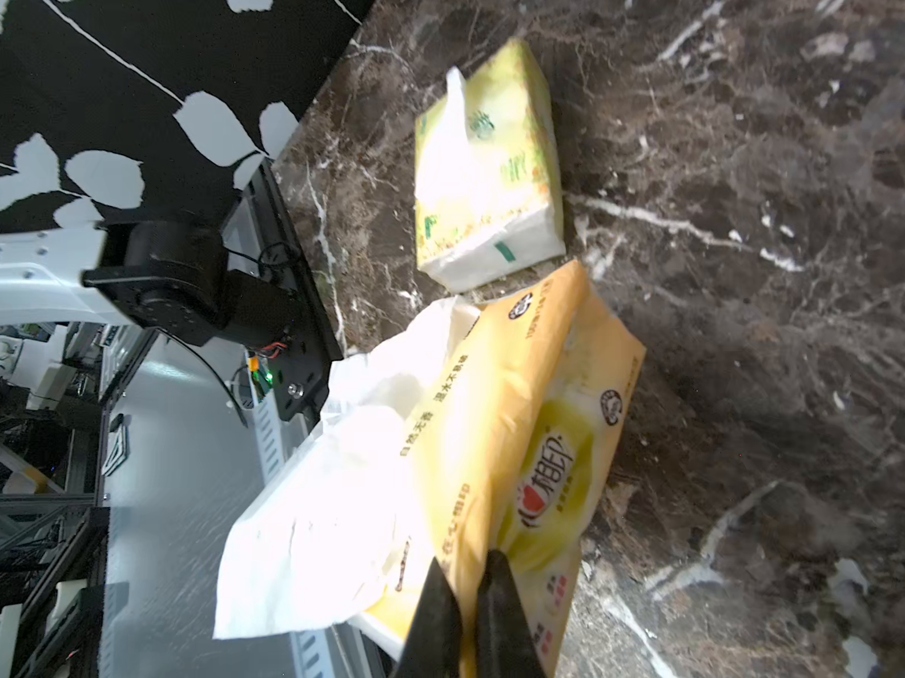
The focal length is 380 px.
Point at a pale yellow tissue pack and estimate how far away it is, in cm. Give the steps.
Pixel: (512, 433)
Endpoints: (461, 614), (560, 268)
Span in pixels = sqrt((560 - 461)**2 + (614 - 268)**2) = 360 px
True span ~ 8.9 cm
Depth = focal length * true span / span in pixels = 380 * 8.9 / 360 = 9.4 cm
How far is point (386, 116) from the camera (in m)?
0.402
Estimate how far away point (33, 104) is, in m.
0.434
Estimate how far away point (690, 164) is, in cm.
20.6
